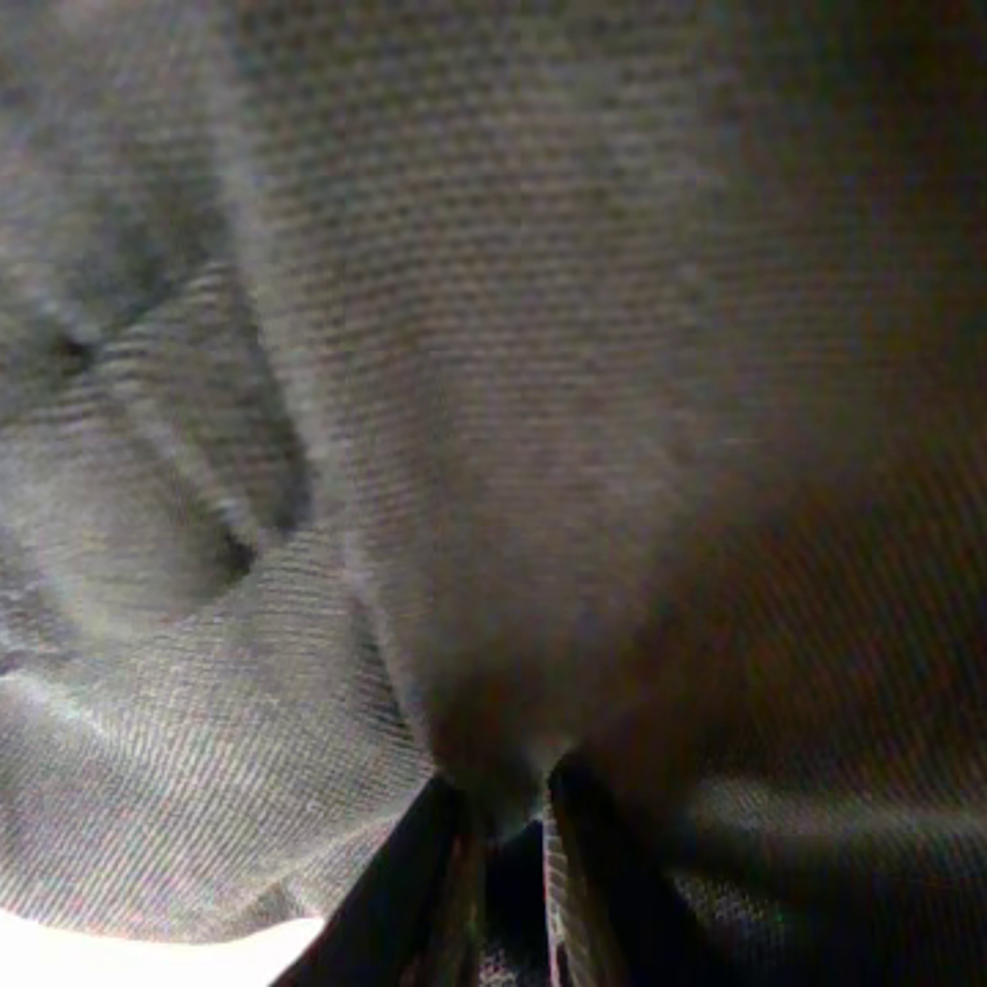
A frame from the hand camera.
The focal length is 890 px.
Q: quick one: wrist camera frame, up or down for the fingers to point at the dark fabric at (352, 398)
A: up
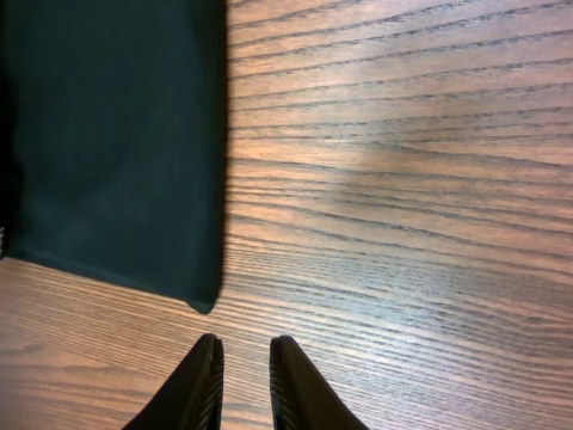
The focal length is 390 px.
Q: quick one: wrist camera frame, up or down for the fingers to point at the dark fabric at (117, 63)
A: up
